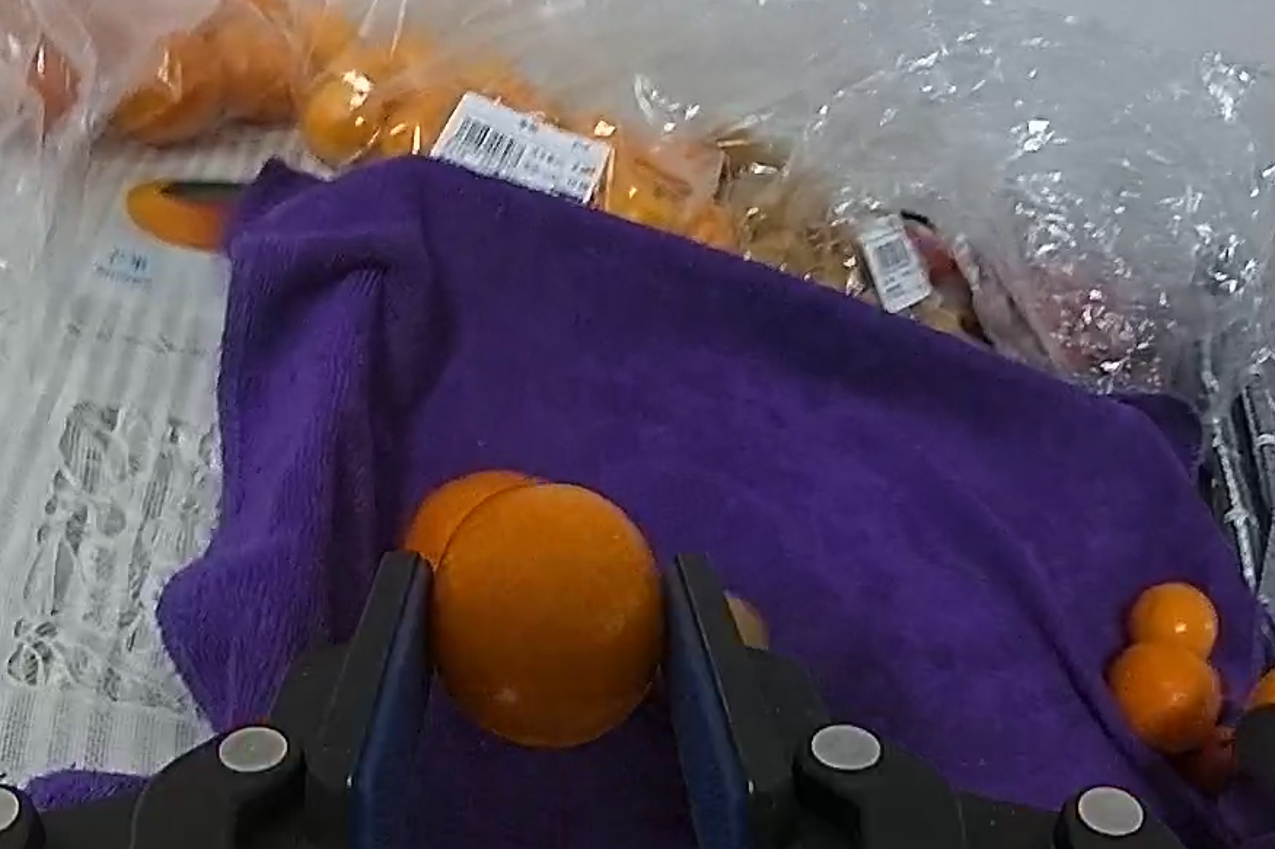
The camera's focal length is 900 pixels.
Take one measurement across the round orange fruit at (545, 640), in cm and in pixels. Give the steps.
Actual span ≈ 3.5 cm
Endpoints: (539, 749), (555, 484)
Span in pixels = √((555 − 539)² + (749 − 484)²) = 265 px
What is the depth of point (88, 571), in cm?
16.2
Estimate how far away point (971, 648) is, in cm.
23.0
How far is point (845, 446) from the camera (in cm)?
28.4
